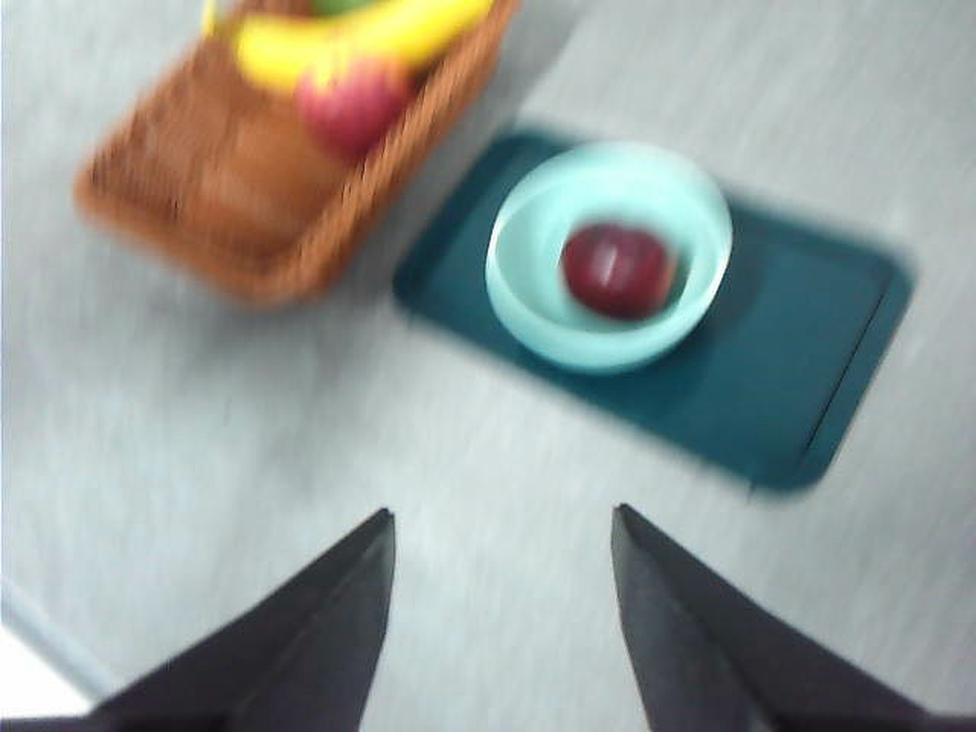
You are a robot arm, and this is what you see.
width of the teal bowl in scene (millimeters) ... 124
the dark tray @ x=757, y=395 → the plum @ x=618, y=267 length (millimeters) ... 100
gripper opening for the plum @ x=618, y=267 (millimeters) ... 59
